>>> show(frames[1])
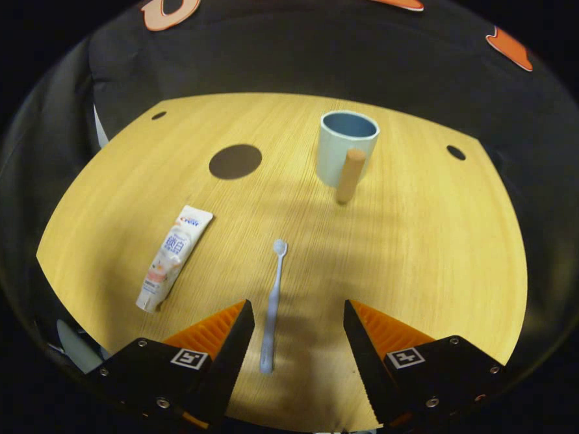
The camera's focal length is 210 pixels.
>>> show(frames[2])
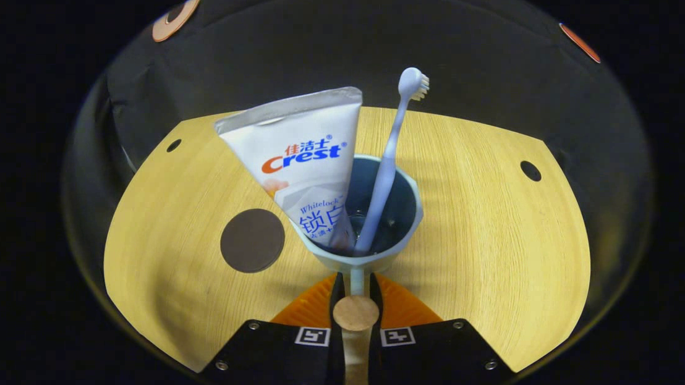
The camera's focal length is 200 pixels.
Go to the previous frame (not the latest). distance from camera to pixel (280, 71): 41.7 centimeters
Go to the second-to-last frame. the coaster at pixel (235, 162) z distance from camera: 33.3 centimeters
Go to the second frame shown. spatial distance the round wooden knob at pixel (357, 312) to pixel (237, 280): 16.2 centimeters
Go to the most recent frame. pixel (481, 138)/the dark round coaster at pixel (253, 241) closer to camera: the dark round coaster at pixel (253, 241)
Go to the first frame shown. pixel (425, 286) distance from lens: 20.1 centimeters
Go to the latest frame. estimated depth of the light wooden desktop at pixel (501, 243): 16.7 centimeters
